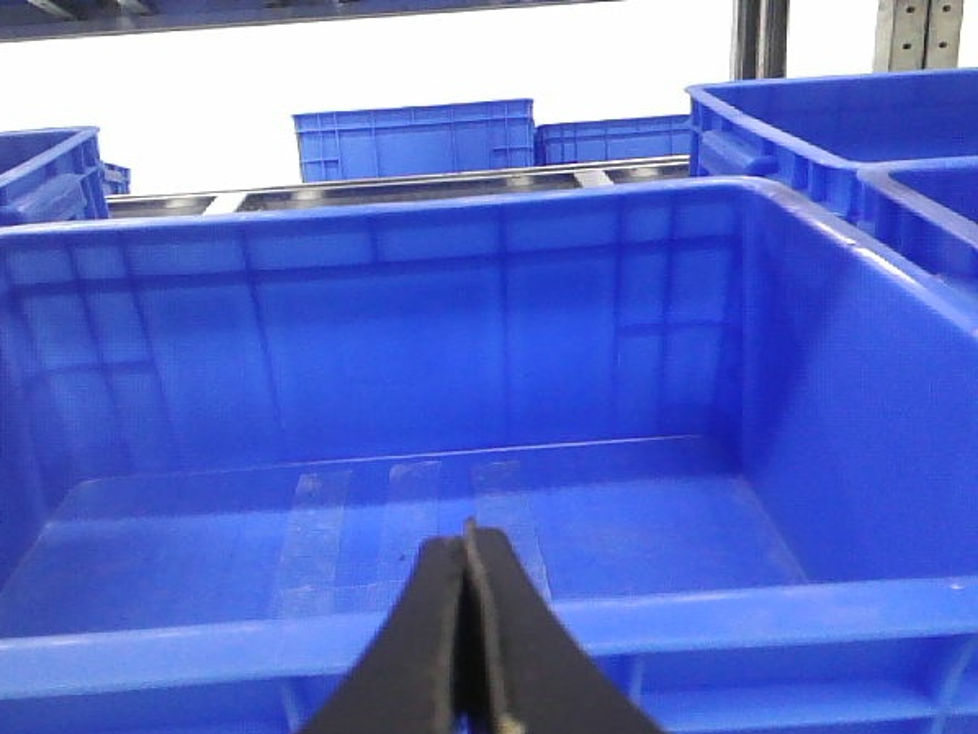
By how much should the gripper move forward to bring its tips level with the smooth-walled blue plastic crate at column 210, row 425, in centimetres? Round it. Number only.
34

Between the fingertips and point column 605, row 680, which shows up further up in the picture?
the fingertips

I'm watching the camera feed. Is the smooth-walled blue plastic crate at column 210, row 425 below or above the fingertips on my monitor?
above

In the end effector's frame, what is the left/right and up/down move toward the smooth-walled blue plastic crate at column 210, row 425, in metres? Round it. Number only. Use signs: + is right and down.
(-0.14, 0.12)

